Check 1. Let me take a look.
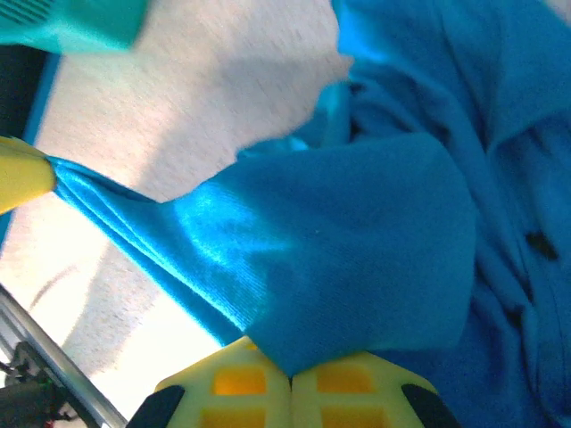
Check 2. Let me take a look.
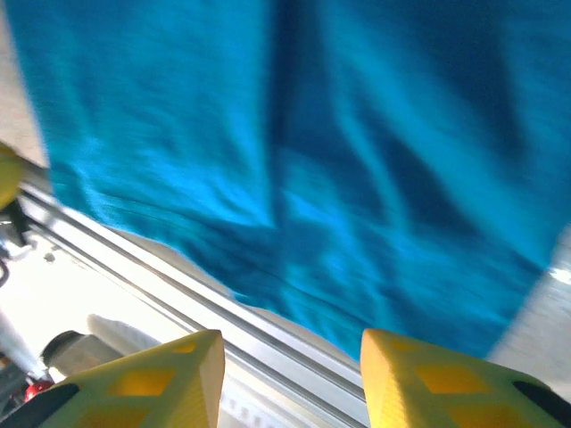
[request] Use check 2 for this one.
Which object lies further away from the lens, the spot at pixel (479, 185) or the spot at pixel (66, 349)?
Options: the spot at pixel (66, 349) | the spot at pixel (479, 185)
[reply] the spot at pixel (66, 349)
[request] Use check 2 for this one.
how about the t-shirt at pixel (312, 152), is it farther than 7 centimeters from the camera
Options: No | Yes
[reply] Yes
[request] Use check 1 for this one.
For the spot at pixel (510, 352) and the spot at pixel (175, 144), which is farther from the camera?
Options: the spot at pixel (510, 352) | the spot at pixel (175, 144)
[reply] the spot at pixel (175, 144)
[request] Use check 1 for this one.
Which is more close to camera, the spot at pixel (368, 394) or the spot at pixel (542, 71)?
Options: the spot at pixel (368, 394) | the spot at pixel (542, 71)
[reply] the spot at pixel (368, 394)
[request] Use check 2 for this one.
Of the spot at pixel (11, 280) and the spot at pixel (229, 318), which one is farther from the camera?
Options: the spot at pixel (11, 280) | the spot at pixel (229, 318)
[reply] the spot at pixel (11, 280)
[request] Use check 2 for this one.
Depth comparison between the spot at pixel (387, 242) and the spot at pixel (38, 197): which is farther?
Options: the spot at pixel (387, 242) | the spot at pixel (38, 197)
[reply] the spot at pixel (38, 197)
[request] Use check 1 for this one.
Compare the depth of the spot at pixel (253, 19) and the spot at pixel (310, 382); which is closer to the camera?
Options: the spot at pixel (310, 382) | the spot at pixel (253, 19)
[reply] the spot at pixel (310, 382)
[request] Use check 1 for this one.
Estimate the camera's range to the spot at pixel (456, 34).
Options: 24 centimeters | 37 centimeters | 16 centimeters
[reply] 24 centimeters
